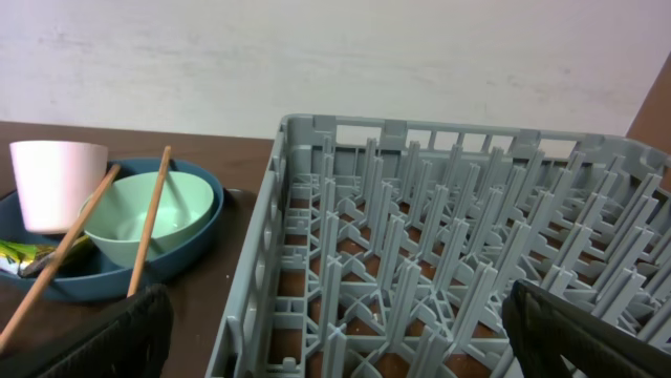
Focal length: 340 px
Best lateral move for the gripper to line up with the mint green bowl at (115, 225): left.
toward the wooden chopstick at (38, 288), the camera-relative depth direction for the mint green bowl at (115, 225): closer
Along the image's vertical axis, the mint green bowl at (115, 225) is displaced from the wooden chopstick at (38, 288) in this direction: up.
The wooden chopstick at (38, 288) is, relative to the gripper in this image, on the left.
